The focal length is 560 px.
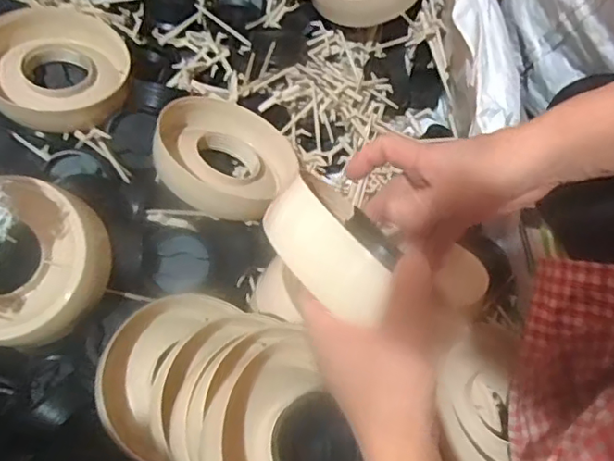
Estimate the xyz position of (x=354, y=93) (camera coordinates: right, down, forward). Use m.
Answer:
(0.066, -0.178, 0.756)

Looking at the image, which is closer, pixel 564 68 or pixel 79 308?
pixel 79 308

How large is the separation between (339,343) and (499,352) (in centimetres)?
30.8

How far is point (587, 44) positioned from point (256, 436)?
52.0cm

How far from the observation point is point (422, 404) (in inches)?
10.83

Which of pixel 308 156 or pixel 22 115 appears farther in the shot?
pixel 308 156

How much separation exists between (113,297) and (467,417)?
1.211 ft

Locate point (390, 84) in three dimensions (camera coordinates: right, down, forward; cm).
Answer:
(11.4, -19.2, 76.1)

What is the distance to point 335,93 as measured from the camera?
29.82 inches

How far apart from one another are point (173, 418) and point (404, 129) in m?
0.52

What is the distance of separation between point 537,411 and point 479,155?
269 mm

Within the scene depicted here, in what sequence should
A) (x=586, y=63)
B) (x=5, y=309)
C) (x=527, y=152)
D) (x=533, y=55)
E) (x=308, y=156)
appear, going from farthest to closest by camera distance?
(x=308, y=156), (x=533, y=55), (x=586, y=63), (x=5, y=309), (x=527, y=152)

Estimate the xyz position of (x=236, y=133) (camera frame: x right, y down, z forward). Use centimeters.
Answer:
(-8.0, -11.2, 69.5)

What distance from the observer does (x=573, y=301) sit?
0.49 metres

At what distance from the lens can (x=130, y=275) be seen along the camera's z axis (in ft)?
1.96

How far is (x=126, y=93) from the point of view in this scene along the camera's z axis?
696 millimetres

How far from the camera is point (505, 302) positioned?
0.63m

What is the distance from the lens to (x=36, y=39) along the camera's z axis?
71.9 cm

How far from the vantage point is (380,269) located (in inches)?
12.11

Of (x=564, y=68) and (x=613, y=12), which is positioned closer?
(x=613, y=12)

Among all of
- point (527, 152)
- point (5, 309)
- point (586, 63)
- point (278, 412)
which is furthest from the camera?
point (586, 63)

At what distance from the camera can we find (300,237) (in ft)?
1.08

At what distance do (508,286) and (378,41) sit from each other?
0.39 meters
